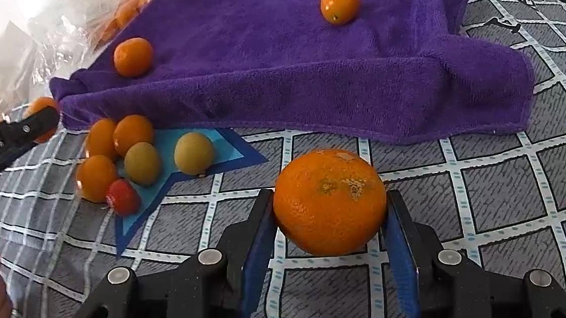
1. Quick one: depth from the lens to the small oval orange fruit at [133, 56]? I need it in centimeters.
25.3 cm.
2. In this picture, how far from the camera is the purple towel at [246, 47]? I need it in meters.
0.257 m.
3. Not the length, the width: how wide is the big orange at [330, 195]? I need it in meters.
0.039 m.
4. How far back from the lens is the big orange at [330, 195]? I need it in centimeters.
10.1 cm.
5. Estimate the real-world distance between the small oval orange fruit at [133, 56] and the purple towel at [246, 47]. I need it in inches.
4.6 in.
